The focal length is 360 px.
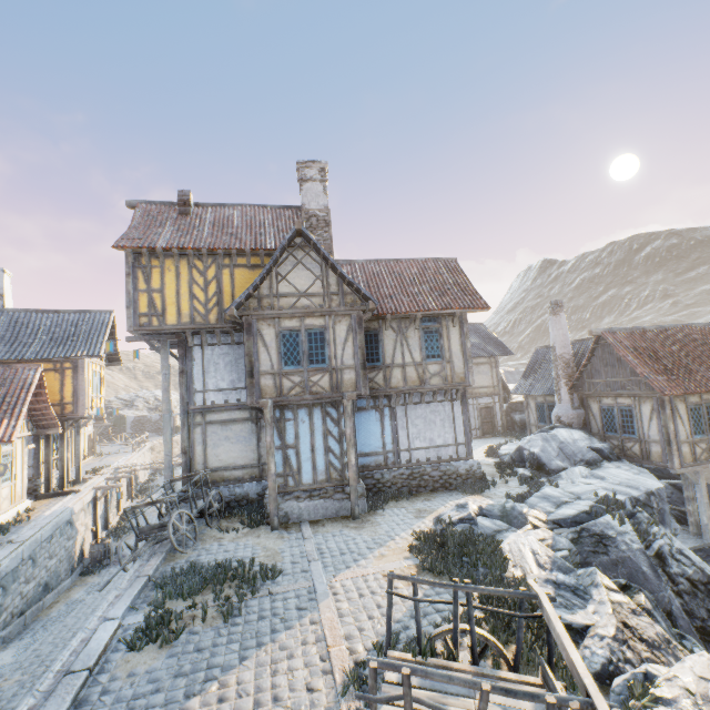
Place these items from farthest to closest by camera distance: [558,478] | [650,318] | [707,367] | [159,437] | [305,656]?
[650,318]
[159,437]
[707,367]
[558,478]
[305,656]

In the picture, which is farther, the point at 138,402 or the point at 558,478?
the point at 138,402

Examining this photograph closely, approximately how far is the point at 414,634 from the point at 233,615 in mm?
3560

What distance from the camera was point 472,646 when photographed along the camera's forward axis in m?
4.29

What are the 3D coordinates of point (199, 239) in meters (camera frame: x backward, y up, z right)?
(-13.79, 4.50, -6.05)

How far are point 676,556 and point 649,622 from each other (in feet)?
17.5

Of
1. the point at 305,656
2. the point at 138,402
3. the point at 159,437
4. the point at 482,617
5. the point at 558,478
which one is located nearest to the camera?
the point at 305,656

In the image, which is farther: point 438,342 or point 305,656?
point 438,342

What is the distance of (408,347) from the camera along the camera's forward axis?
13984 millimetres

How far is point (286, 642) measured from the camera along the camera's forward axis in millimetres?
6109

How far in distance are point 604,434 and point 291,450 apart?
49.4 ft

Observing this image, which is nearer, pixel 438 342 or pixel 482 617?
pixel 482 617

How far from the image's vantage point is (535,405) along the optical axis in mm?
22344

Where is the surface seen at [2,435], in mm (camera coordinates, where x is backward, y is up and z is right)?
(-12891, -2921, -12790)

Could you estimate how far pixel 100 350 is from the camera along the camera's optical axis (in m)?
19.0

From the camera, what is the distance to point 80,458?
2088 centimetres

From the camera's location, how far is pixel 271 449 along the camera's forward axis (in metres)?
11.4

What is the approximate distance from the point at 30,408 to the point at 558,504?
2177 centimetres

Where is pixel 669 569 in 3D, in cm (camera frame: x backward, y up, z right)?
(-883, -534, 782)

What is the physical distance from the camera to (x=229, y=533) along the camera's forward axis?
37.0 ft

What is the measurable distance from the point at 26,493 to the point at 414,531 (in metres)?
17.9

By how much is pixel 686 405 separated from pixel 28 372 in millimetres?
27490

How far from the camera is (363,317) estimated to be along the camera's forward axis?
12.7 metres
